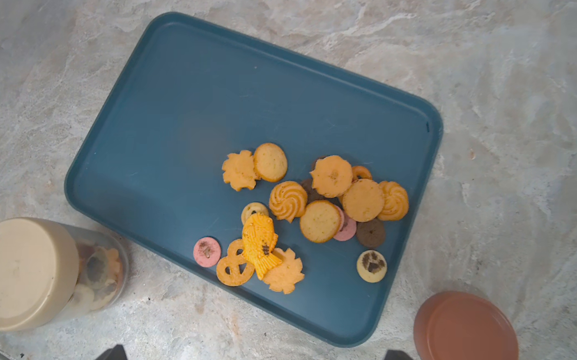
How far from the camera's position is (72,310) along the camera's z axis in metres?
0.21

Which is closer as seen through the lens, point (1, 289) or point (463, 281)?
point (1, 289)

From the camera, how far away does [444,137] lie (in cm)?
34.6

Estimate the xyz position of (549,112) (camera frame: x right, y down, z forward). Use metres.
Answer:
(0.286, -0.067, 0.357)

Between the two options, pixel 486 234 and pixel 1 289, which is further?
pixel 486 234

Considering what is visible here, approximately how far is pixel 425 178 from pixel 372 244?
89 mm

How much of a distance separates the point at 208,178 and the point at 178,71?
5.69 inches

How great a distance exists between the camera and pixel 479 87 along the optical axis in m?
0.36

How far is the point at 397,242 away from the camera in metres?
0.31

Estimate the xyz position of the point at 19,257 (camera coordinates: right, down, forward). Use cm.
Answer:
(-21.1, 5.6, 18.6)

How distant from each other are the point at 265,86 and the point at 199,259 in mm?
211

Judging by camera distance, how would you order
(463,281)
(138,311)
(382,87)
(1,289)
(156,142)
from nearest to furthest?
(1,289), (138,311), (463,281), (156,142), (382,87)

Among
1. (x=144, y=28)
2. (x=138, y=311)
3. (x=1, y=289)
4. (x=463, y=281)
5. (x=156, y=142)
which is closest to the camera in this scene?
(x=1, y=289)

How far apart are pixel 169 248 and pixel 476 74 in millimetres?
406

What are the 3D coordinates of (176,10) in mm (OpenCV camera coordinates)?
(-157, -217, 384)

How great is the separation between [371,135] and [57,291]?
13.26 inches

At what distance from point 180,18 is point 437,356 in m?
0.47

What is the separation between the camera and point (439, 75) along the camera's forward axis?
1.204ft

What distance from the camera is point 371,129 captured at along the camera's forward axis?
34.2 centimetres

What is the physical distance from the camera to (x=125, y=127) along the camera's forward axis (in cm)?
33.2

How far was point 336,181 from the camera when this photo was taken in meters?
0.29

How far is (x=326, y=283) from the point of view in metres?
0.29

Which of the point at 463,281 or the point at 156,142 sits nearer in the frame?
the point at 463,281
